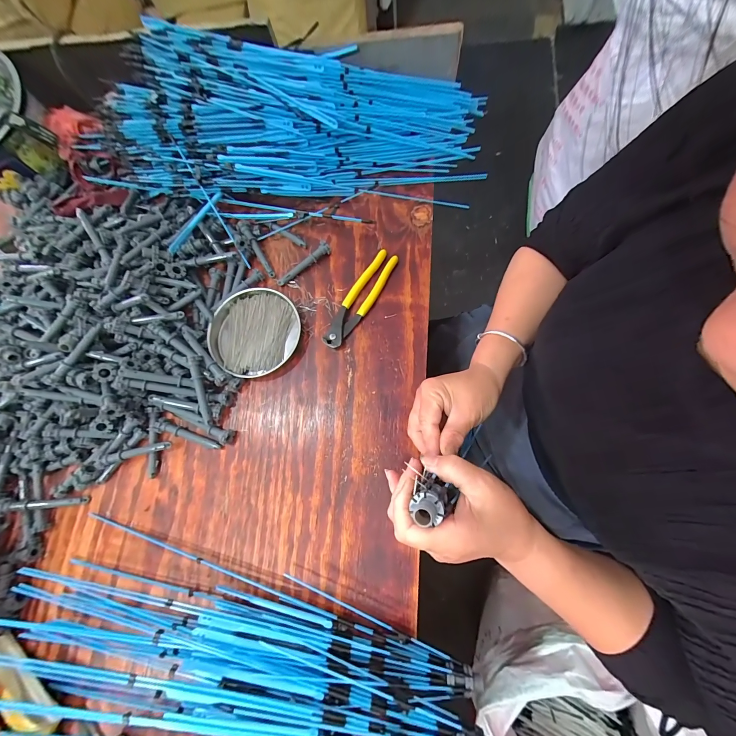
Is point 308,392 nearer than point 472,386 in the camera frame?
No

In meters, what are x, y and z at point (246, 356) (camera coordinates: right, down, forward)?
(-0.170, -0.016, 0.435)

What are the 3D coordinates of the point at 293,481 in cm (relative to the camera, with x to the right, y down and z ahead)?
(-9.7, 14.9, 40.6)

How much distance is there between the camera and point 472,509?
9.01 inches

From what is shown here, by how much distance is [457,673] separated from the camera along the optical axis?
1.041 feet

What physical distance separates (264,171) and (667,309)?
1.660ft

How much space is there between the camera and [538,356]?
0.314 metres

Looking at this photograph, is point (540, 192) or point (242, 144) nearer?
point (242, 144)

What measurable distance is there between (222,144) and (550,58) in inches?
81.17

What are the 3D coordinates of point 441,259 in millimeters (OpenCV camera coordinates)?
(306, -454, 1303)

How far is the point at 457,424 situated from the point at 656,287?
17.4 cm

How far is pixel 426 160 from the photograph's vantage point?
51.4 cm

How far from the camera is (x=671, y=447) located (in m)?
0.196

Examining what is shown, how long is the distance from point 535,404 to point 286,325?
1.102 ft

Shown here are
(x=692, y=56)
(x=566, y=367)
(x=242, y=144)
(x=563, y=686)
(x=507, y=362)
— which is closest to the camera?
(x=566, y=367)

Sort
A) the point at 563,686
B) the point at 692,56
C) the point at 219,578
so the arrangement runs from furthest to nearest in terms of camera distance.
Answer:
the point at 692,56
the point at 563,686
the point at 219,578

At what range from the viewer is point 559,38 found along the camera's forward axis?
5.109 ft

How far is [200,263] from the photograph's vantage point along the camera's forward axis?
1.548 feet

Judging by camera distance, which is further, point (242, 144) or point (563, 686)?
point (563, 686)

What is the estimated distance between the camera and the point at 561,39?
5.134ft

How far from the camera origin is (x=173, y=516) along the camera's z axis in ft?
1.347

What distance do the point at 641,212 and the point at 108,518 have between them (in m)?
0.655

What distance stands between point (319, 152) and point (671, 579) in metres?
0.610
